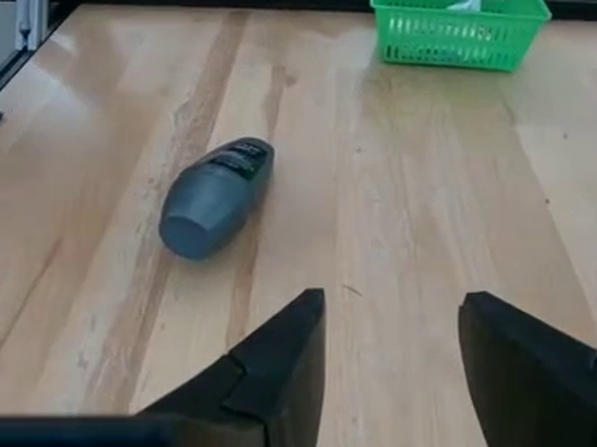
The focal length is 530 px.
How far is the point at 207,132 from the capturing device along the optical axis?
39.3cm

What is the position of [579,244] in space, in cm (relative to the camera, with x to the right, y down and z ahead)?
(17.1, 1.3, 30.8)

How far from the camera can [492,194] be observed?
34.2 centimetres

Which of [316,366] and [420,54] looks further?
[420,54]

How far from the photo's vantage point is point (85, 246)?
1.031ft

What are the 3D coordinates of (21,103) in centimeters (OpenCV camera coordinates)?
(-21.3, -9.3, 42.4)

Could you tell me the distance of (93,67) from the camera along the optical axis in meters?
0.464

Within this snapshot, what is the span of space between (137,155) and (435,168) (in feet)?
0.677

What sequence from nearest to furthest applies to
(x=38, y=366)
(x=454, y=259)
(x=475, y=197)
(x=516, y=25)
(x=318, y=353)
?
(x=318, y=353) < (x=38, y=366) < (x=454, y=259) < (x=475, y=197) < (x=516, y=25)

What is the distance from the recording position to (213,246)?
0.908 ft

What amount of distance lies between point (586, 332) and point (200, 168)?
225mm

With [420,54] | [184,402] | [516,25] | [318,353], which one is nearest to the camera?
[184,402]

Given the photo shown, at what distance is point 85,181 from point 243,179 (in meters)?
0.124

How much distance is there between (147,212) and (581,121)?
333mm

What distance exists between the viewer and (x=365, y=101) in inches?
16.66

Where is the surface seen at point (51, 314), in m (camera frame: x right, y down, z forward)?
(-0.126, 0.047, 0.280)

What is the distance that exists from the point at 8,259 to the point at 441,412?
24.7 centimetres

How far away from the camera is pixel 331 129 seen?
39.5 cm

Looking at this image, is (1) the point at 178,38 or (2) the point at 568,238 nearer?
(2) the point at 568,238

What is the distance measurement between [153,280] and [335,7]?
37.7 cm

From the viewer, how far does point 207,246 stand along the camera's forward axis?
0.275 meters

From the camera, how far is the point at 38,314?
0.280 m

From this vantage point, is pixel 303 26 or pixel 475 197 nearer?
pixel 475 197
